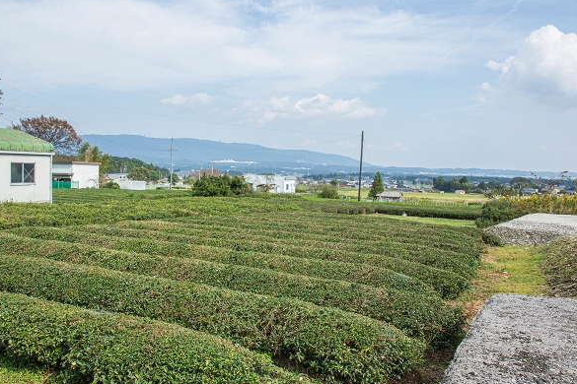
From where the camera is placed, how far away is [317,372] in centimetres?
602

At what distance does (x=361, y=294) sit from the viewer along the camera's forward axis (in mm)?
7990

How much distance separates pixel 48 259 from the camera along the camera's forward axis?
9876 millimetres

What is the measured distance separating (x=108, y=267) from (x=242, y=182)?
33.1m

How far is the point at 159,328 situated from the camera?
19.1 ft

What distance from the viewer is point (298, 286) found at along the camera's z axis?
27.7 ft

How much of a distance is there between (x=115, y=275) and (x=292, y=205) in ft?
81.2

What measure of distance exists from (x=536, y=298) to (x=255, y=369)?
5.43 m

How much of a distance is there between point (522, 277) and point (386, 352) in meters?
7.96

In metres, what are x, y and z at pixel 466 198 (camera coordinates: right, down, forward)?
(25.20, 0.92, 69.09)

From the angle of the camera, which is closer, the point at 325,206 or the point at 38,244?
the point at 38,244

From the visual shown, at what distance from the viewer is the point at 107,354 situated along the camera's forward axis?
5.20 m

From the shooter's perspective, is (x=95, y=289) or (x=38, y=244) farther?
(x=38, y=244)

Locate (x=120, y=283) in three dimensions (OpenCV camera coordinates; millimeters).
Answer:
(-2802, 1525, 7888)

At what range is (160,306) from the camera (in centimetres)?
715

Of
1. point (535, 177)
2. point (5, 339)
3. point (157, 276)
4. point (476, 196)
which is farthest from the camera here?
point (476, 196)

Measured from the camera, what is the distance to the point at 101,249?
10866mm

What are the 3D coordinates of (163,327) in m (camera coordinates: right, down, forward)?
(-1.56, 1.69, 5.91)

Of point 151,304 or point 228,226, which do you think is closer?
point 151,304

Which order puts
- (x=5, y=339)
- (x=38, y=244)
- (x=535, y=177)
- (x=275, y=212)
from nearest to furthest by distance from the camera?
(x=5, y=339), (x=38, y=244), (x=275, y=212), (x=535, y=177)

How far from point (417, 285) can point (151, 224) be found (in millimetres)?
11306

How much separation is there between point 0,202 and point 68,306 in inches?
646

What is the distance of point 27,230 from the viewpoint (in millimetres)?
14267
